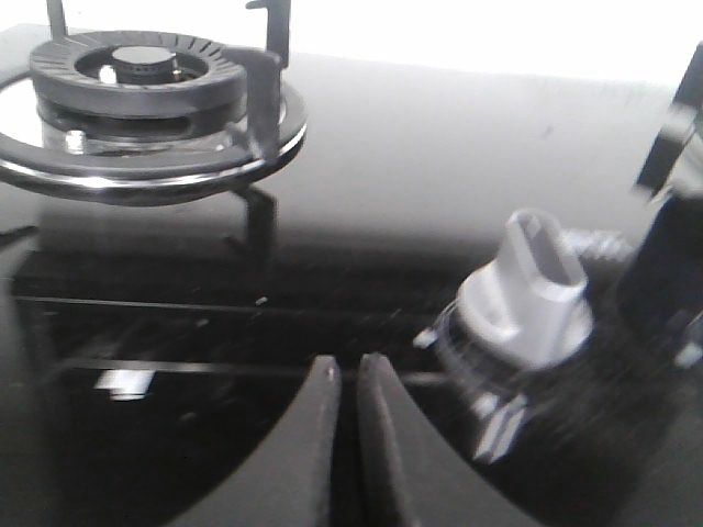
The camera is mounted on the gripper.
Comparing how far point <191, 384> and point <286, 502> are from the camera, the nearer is point <286, 502>.
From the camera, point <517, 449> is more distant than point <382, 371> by six centimetres.
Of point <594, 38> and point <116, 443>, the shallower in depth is point <116, 443>.
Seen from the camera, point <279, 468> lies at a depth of seven centimetres.
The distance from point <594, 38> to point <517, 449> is fifty-four centimetres.
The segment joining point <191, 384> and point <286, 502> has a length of eleven centimetres.
